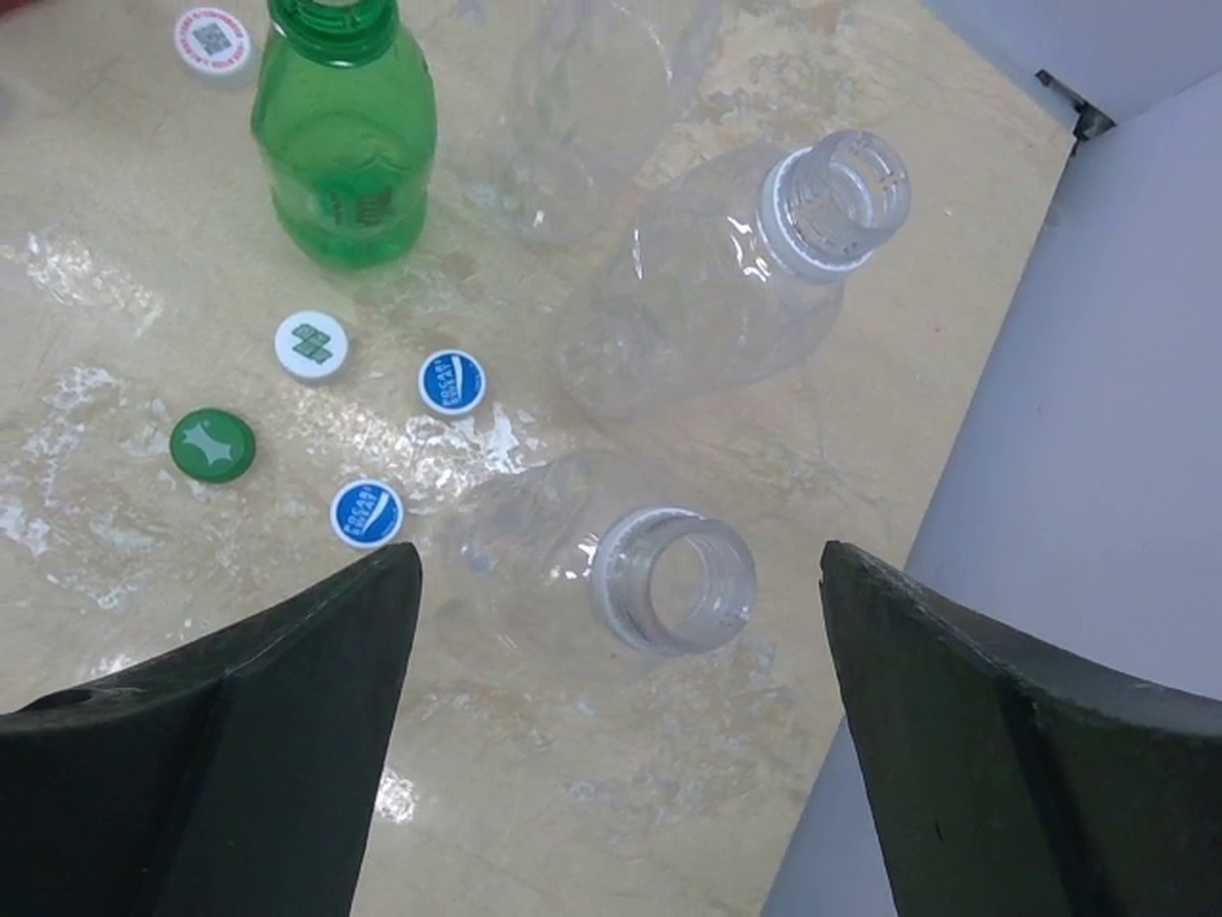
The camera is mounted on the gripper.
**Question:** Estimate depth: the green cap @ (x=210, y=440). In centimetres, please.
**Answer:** It's 29.5 centimetres away.

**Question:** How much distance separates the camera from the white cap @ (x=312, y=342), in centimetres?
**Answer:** 31.2 centimetres.

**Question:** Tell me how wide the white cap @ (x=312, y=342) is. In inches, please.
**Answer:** About 1.1 inches across.

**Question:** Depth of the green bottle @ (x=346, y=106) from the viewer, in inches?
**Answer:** Roughly 8.3 inches from the viewpoint.

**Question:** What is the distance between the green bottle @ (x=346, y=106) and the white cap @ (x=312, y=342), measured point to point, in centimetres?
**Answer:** Close to 12.3 centimetres.

